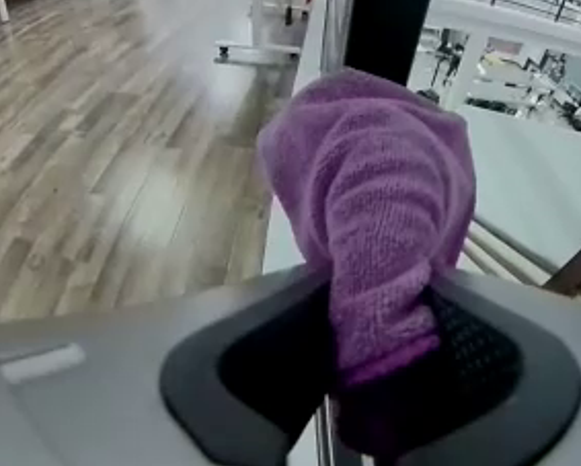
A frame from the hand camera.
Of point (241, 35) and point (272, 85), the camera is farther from point (241, 35).
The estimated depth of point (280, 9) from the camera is 2.28 m.
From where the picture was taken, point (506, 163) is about 1.93 m away.
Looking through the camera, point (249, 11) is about 2.33 m away.
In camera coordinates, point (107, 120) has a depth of 1.41 m.
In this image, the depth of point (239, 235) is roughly 1.08 m.
